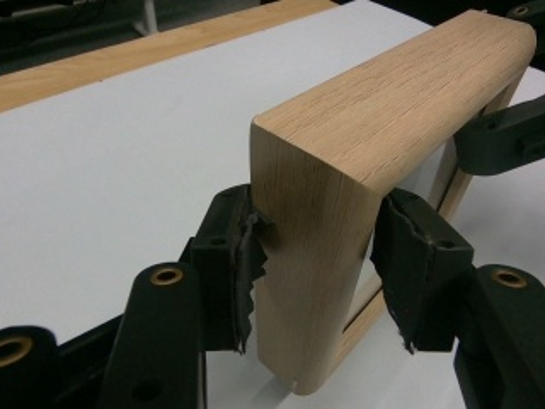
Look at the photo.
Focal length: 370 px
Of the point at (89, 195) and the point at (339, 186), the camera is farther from the point at (89, 195).
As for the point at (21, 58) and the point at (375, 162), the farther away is the point at (21, 58).
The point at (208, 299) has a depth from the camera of 3.0 inches.
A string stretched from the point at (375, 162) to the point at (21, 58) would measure 74.6 inches.
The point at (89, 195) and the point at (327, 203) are 8.4 inches apart.
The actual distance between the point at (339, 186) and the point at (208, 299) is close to 1.4 inches.
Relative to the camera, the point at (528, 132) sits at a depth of 5.0 inches.
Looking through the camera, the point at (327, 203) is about 3.2 inches away.
